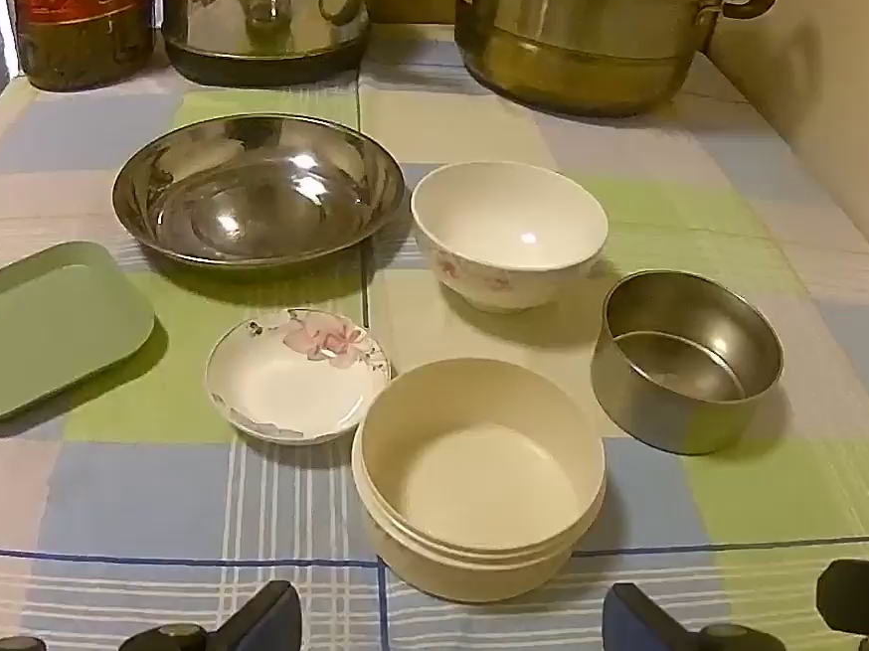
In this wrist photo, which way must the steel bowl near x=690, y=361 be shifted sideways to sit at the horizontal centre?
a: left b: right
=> a: left
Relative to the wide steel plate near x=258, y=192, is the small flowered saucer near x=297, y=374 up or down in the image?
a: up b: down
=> b: down
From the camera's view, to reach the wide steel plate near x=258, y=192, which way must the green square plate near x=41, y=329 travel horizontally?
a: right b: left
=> a: right
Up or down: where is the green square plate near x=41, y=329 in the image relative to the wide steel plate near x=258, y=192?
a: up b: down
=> b: down
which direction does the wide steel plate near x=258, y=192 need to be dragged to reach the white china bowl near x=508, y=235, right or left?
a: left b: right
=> b: right
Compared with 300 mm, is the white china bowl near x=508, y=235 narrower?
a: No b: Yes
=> b: Yes
